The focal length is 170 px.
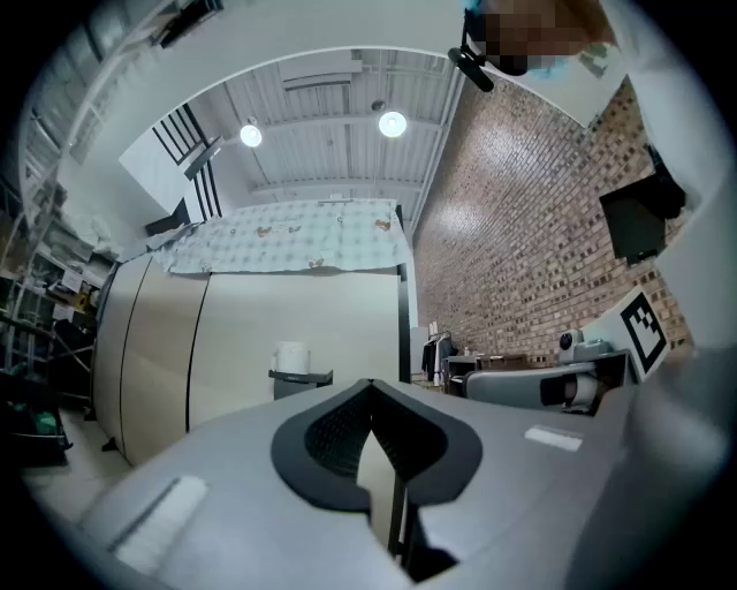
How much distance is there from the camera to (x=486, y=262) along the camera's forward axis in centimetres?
211.4

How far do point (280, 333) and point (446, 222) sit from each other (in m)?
3.731

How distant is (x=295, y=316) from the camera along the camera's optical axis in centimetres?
60.4

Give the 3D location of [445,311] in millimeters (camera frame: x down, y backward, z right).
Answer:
(351, -3292, 1515)

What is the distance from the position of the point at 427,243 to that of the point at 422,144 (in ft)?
8.287

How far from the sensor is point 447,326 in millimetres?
3154

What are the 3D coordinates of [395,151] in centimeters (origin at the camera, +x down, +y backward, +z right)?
(-359.3, -363.7, 67.0)

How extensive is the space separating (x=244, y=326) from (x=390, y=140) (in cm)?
481.9

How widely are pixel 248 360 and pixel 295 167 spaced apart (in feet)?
17.758

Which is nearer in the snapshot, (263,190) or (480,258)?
(480,258)

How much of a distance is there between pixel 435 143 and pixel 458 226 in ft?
7.675

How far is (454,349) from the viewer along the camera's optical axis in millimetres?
2714

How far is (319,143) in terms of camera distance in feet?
11.283

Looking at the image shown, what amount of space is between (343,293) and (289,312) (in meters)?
0.215

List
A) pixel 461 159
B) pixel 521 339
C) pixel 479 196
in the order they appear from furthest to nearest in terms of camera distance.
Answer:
pixel 461 159, pixel 479 196, pixel 521 339

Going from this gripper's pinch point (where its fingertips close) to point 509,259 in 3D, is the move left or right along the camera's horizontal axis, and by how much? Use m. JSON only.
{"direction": "right", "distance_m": 1.620}

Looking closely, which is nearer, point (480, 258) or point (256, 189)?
point (480, 258)

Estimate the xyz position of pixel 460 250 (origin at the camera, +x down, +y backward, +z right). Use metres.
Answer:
(-0.768, -2.820, 1.606)

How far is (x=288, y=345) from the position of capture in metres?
0.557

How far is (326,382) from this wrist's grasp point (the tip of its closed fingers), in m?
0.408

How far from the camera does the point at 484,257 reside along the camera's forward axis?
7.098 ft

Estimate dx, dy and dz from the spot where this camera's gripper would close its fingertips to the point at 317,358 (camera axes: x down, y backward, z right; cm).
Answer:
(16.5, -44.2, -18.1)

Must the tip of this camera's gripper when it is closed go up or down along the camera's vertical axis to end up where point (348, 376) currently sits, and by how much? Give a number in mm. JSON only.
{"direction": "down", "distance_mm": 214}

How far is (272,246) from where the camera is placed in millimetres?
703

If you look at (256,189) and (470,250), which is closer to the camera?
(470,250)

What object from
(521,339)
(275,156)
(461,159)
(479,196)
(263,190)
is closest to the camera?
(521,339)

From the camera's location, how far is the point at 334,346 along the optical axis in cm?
56.7
